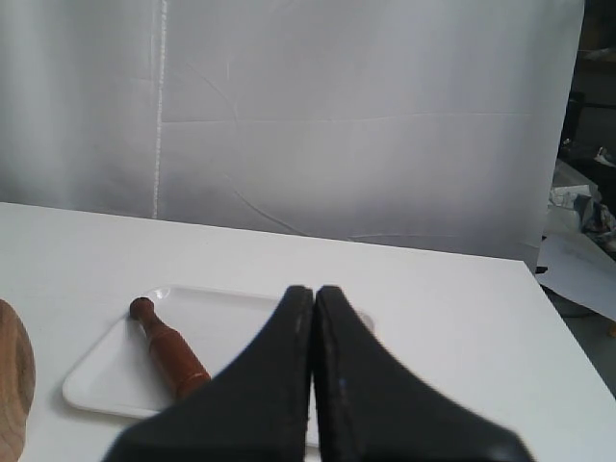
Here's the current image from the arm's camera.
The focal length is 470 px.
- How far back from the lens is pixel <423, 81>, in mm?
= 739
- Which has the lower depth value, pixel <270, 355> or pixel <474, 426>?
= pixel <474, 426>
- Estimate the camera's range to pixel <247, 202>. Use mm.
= 829
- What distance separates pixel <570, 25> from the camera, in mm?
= 693
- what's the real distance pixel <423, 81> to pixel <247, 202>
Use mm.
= 352
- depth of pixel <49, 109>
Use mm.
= 797
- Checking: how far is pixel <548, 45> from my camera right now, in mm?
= 705
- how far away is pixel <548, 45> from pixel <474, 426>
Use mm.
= 776
